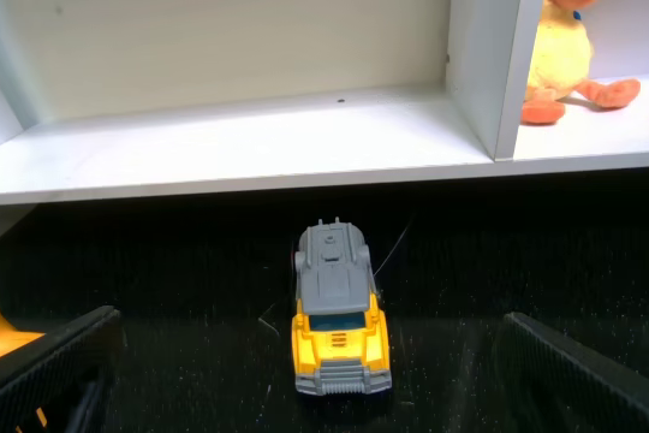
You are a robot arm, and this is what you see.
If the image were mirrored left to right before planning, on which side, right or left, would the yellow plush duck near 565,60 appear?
Left.
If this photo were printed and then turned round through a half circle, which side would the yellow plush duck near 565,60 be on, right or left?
Left.
